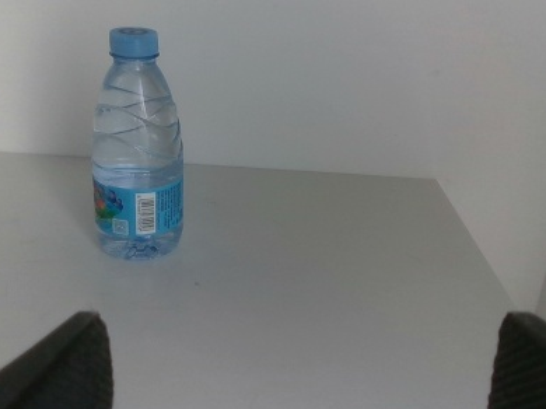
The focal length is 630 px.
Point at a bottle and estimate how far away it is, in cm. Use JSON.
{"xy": [137, 144], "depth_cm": 45.8}
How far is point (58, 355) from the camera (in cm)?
9.6
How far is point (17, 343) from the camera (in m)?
0.389
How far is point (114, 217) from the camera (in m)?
0.472
